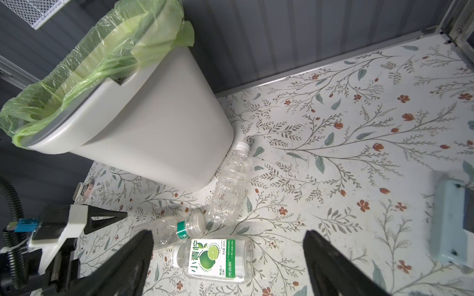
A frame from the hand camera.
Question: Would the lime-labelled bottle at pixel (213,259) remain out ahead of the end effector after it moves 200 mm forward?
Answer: No

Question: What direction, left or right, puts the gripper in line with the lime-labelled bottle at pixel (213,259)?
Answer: Left

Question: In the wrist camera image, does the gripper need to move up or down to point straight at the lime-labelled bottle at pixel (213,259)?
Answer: Down

